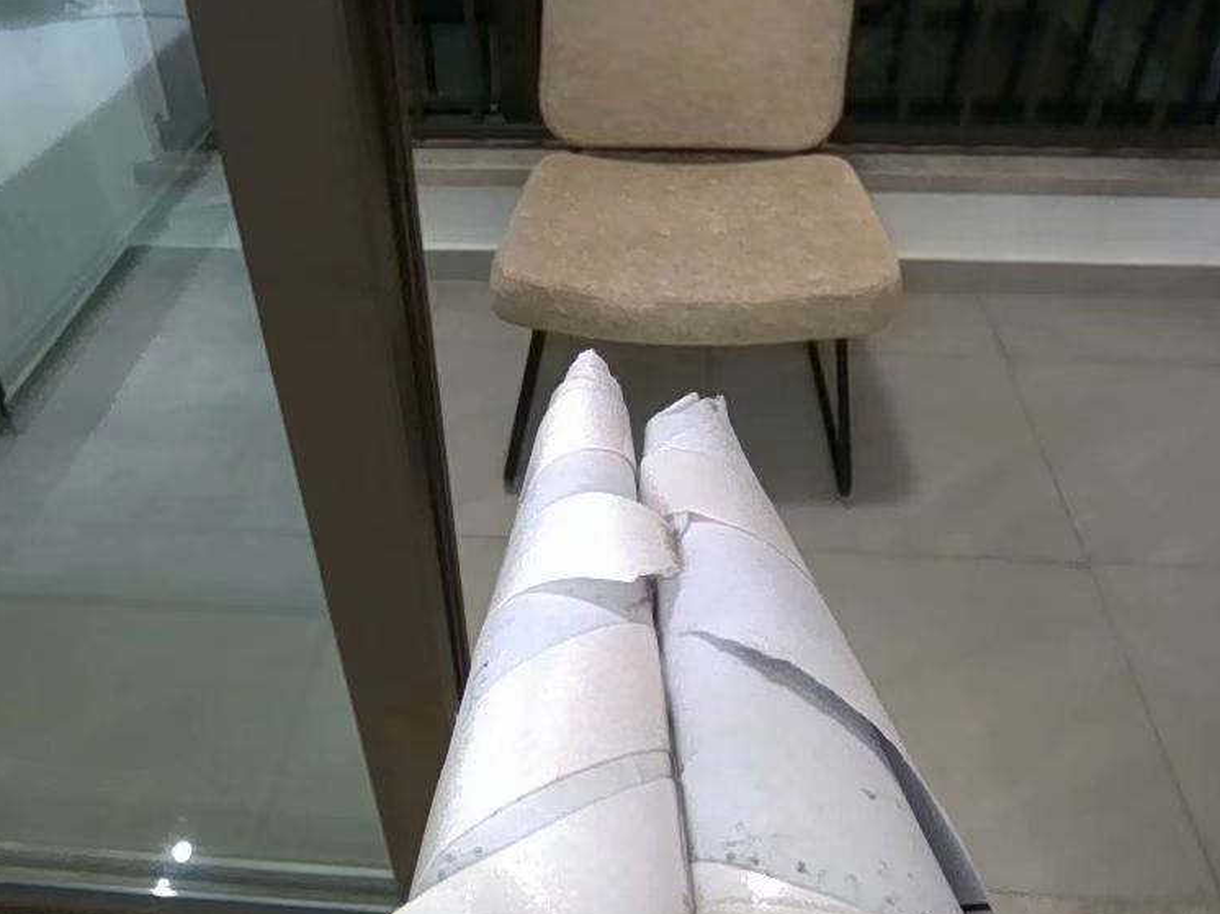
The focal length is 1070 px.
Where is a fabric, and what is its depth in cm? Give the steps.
Location: (668, 254)
Edges: (499, 248), (893, 251)
Apparent size = √((893 − 499)² + (251 − 248)²) = 394 px
Real size ≈ 63.8 cm
Distance = focal length × real size / apparent size = 1070 × 63.8 / 394 = 173.3 cm
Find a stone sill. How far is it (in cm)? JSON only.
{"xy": [901, 172], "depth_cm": 223.6}
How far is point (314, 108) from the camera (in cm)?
57.5
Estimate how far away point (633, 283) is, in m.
1.688
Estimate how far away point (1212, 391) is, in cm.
206.9
